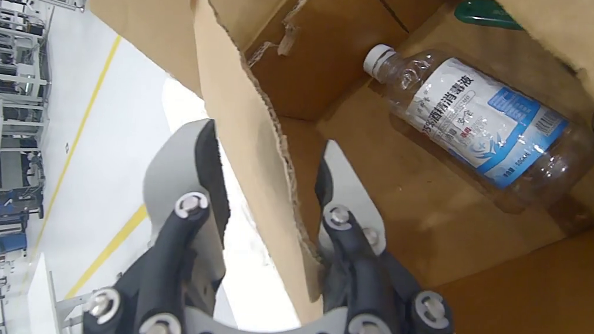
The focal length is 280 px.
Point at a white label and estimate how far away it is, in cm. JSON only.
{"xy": [485, 123], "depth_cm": 19.3}
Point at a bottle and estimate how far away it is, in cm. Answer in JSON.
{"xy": [521, 149], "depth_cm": 18.0}
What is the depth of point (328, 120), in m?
0.347
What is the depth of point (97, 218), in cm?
265.3
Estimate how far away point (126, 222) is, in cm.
222.4
